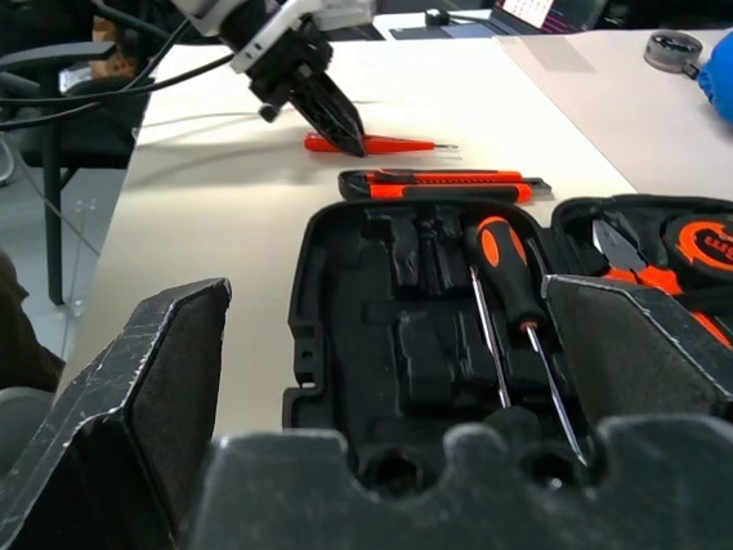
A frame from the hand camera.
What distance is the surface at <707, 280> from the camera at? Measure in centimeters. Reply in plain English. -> The surface at <707, 280> sits about 28.3 cm away.
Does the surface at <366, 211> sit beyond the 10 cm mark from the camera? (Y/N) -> Y.
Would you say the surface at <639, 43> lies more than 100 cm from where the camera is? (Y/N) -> N.
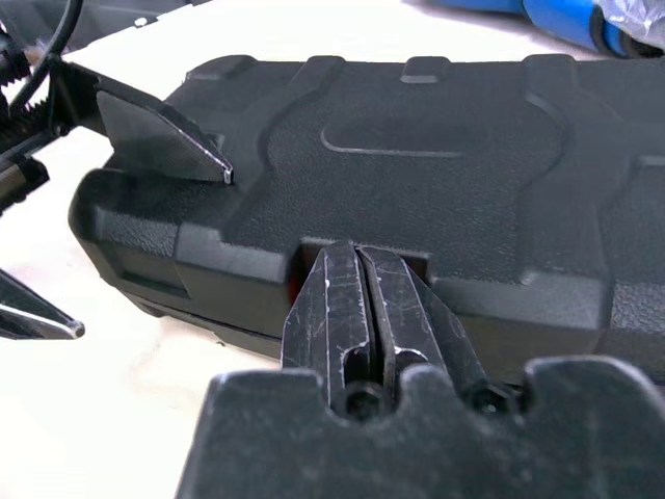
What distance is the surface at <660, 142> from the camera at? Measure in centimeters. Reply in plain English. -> The surface at <660, 142> sits about 13.2 cm away.
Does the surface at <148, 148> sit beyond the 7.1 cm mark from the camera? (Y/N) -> Y.
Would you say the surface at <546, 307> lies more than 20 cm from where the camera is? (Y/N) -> N.
